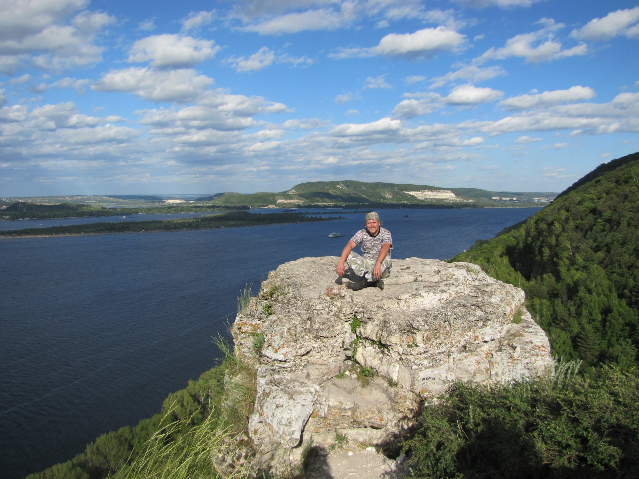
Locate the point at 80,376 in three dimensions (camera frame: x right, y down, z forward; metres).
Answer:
(-14.41, 8.24, 23.78)

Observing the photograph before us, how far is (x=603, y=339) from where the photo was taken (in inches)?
565

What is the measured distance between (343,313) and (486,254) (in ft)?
84.3

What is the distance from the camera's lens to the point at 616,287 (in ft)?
56.0

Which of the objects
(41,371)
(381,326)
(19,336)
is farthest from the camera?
(19,336)

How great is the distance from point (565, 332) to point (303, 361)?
39.0ft

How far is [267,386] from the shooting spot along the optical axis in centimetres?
664

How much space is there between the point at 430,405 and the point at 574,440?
195 centimetres

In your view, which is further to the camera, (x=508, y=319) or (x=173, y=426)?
(x=173, y=426)

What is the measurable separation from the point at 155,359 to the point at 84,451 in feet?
29.2

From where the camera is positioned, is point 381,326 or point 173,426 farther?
point 173,426

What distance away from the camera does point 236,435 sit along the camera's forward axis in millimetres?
6781

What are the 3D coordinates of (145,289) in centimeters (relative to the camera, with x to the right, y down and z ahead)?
(-1931, 556, 4388)

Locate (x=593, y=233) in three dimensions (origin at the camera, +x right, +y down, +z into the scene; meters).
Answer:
(16.88, -0.40, 24.38)

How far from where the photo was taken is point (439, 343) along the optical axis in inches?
269

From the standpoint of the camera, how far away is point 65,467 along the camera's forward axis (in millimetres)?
12617

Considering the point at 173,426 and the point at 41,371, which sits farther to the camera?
the point at 41,371

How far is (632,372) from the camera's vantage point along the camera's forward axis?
6.36 meters

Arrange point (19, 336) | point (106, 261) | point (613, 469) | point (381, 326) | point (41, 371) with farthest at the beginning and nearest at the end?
point (106, 261) > point (19, 336) > point (41, 371) > point (381, 326) > point (613, 469)

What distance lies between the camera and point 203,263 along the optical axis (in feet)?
193

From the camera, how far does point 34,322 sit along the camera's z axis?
3350cm

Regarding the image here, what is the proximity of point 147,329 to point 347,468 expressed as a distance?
28895 millimetres

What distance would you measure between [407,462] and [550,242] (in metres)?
24.5
